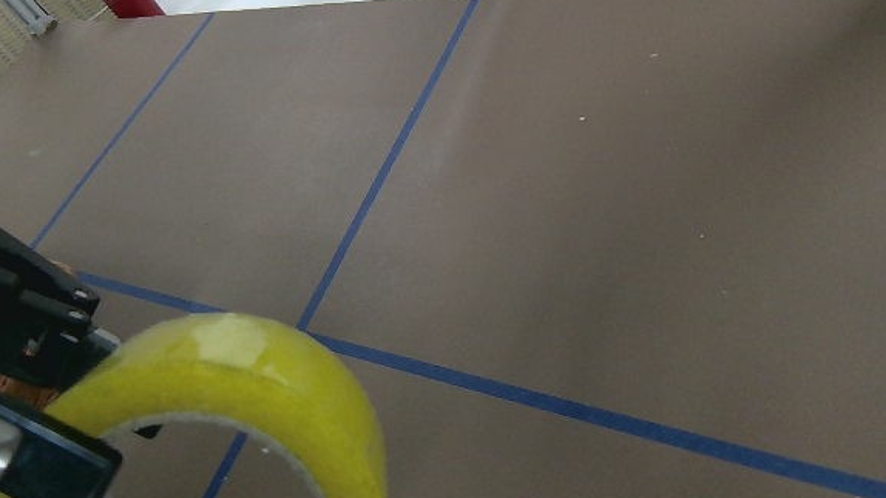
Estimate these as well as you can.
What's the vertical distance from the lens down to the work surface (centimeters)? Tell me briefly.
The camera is at 41.3 cm.
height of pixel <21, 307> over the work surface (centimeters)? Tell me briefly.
Its height is 27.6 cm.
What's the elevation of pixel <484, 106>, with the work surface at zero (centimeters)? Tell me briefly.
It's 0.0 cm up.
